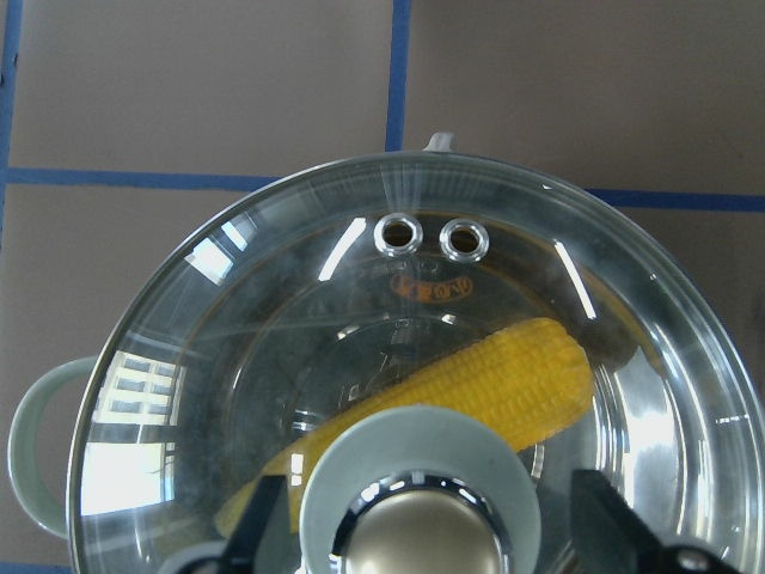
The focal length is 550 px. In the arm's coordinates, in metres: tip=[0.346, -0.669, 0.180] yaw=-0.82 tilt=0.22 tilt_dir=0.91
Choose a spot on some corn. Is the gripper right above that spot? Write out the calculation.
Corn: pixel (521, 379)
Spot straight below the gripper: (427, 491)
Gap right in the image: about 0.041 m
Gap up in the image: about 0.028 m
Image right, in the arm's axes = (cos(yaw), sin(yaw)) = (cos(-0.82), sin(-0.82)) = (0.682, -0.731)
Image up, in the arm's axes = (-sin(yaw), cos(yaw)) = (0.731, 0.682)
Move = gap right * image right + gap up * image up = 0.041 * (0.682, -0.731) + 0.028 * (0.731, 0.682) = (0.048, -0.011) m
New position = tip + move = (0.346, -0.669) + (0.048, -0.011) = (0.394, -0.680) m
Distance to move = sqrt(0.048^2 + (-0.011)^2) = 0.049 m
Lined up (within 0.02 m)? 0.049 >= 0.02, so no
